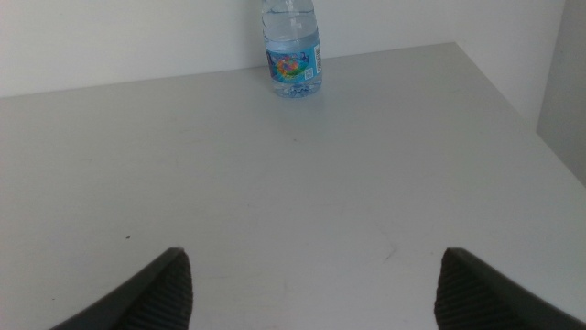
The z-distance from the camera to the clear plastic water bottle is 47.1 cm.
